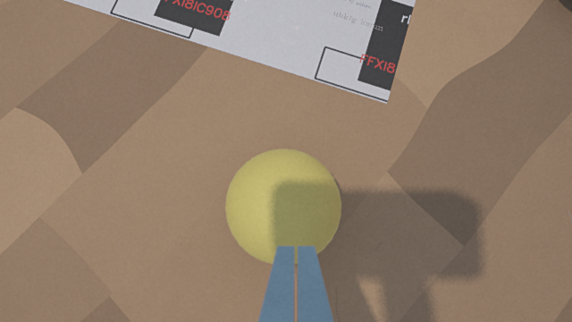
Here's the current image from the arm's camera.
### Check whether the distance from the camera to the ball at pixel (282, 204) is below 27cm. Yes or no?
yes

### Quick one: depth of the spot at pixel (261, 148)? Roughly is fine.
16cm

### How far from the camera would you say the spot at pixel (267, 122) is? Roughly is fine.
17cm

